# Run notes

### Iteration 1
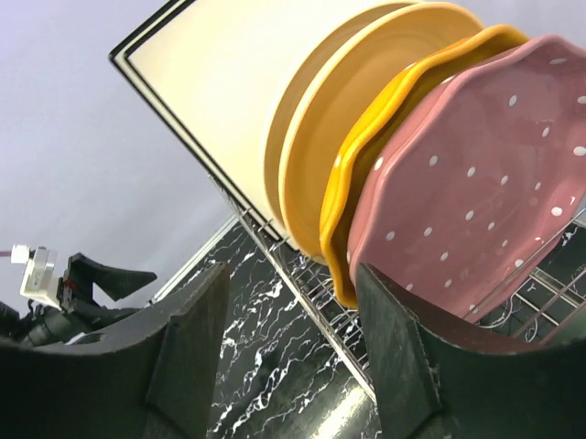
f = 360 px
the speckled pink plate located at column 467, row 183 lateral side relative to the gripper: Right.

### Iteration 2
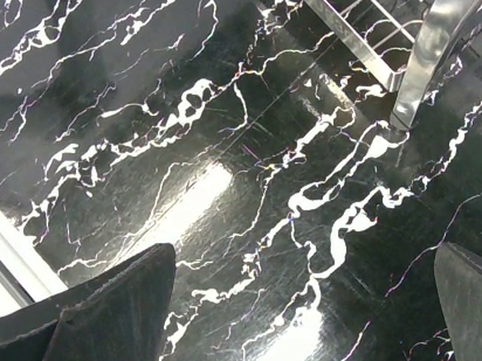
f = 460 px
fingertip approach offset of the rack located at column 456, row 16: 12.2 centimeters.

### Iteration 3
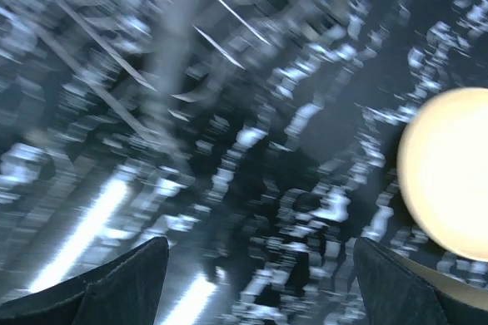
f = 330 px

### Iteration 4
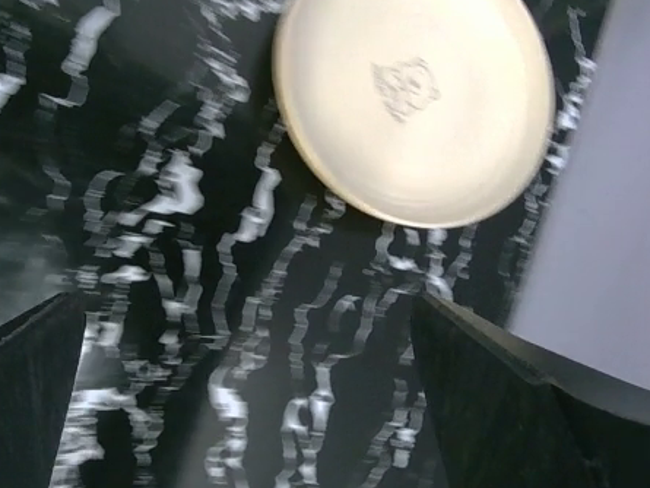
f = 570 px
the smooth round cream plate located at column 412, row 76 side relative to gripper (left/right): Right.

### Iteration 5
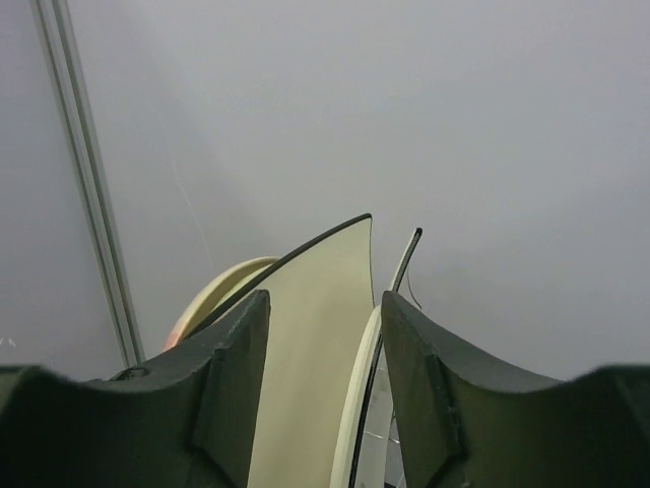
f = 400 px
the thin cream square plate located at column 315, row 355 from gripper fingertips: 14.6 centimeters.

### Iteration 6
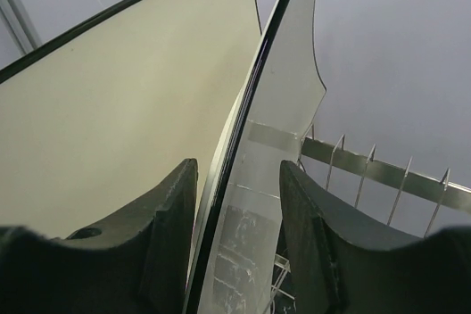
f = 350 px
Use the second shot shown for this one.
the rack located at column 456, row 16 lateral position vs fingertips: 7.2 centimeters to the right.
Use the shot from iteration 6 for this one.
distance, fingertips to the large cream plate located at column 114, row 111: 7.2 centimeters.
